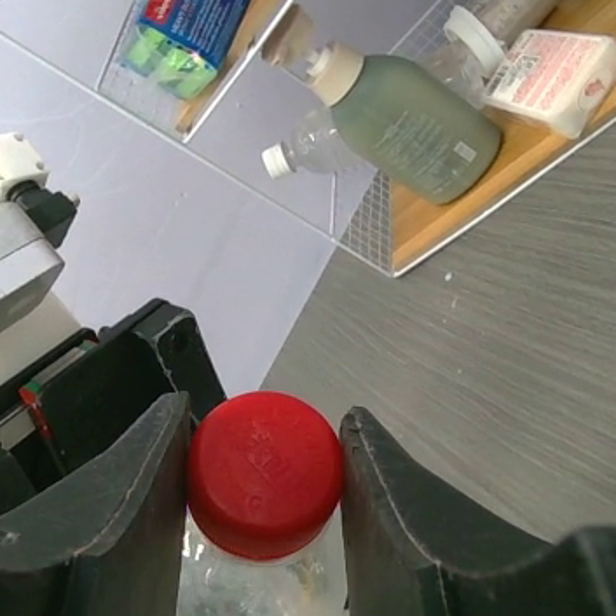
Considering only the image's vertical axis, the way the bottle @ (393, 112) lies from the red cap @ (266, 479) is up.
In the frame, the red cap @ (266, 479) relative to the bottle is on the left.
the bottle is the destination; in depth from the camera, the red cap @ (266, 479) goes farther
